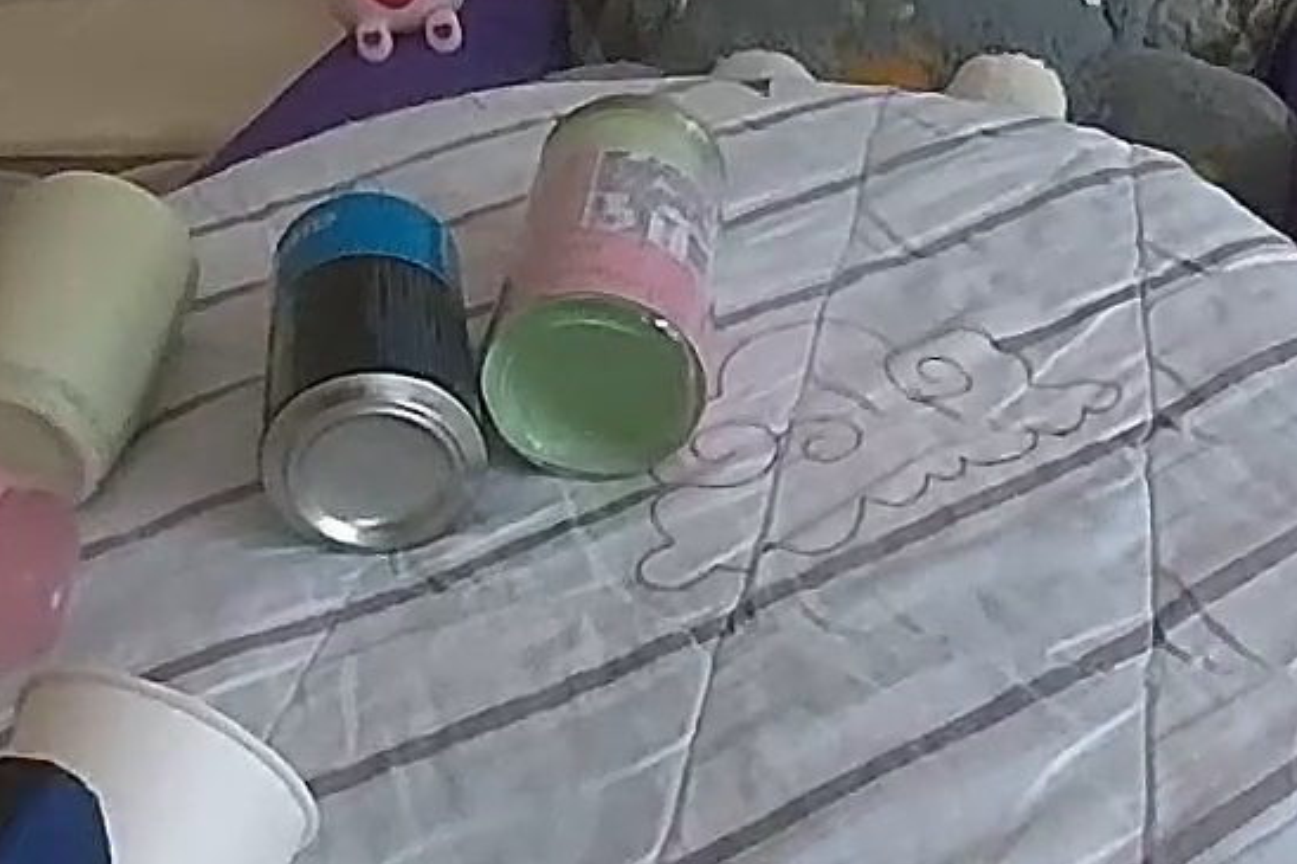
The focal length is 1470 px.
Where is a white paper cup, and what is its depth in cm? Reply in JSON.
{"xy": [204, 810], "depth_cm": 27.3}
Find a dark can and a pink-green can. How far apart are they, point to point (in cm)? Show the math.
Dark can: pixel (375, 446), depth ≈ 39.5 cm
Pink-green can: pixel (597, 351), depth ≈ 41.6 cm
Gap across the image ≈ 6.6 cm
Depth gap = 41.6 − 39.5 = 2.1 cm
Distance = √(gap across the image² + depth gap²) = √(6.6² + 2.1²) = 6.9 cm
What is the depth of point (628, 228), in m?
0.437
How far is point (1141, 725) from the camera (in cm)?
33.3
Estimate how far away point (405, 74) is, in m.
1.080
